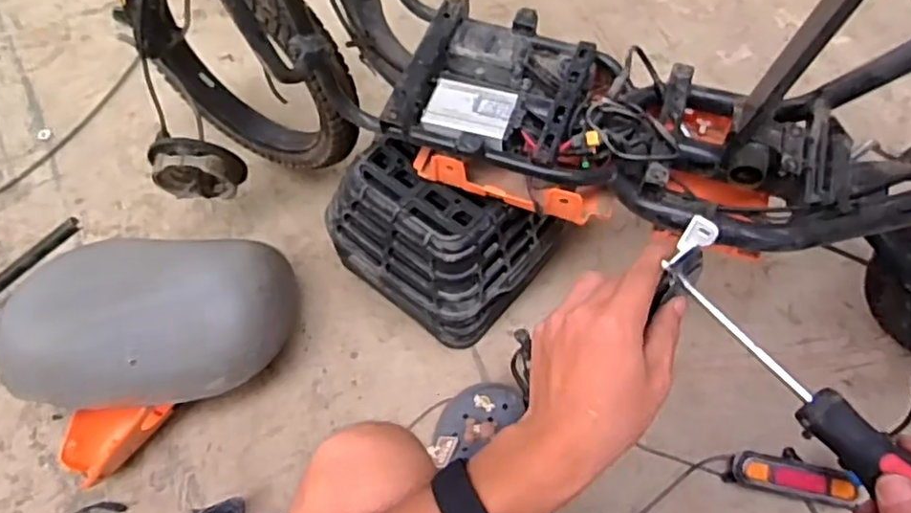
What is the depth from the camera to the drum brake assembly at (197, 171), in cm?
87.0
